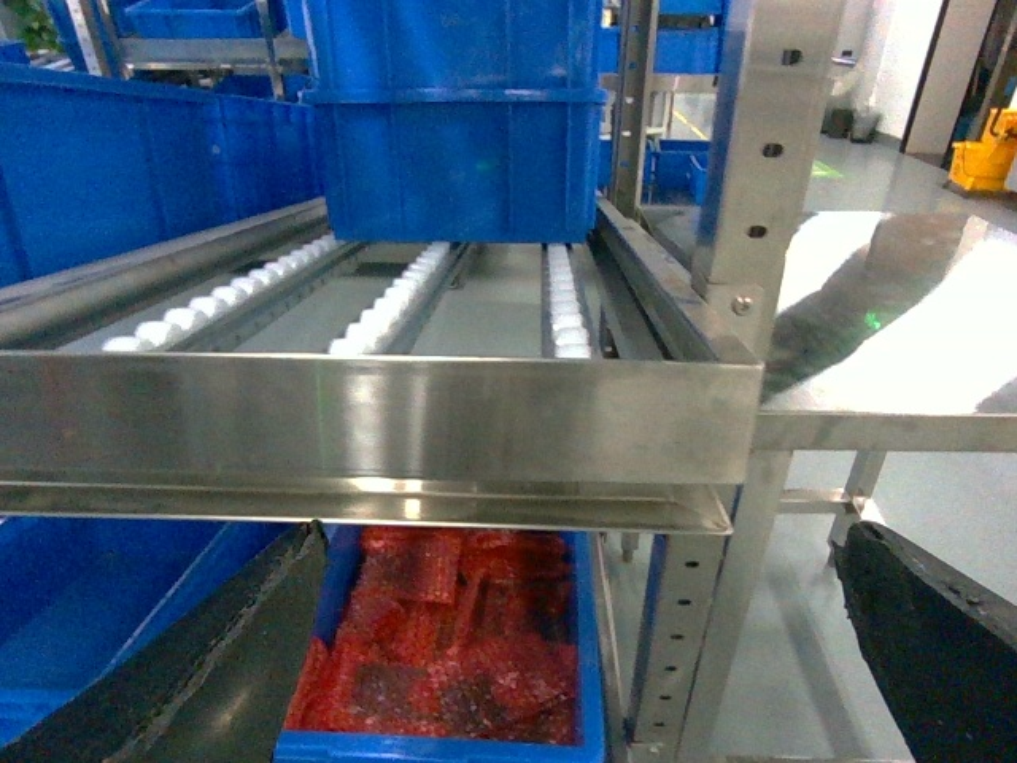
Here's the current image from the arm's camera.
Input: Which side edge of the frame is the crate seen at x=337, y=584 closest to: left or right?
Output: left
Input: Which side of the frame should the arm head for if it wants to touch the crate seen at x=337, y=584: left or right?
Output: left
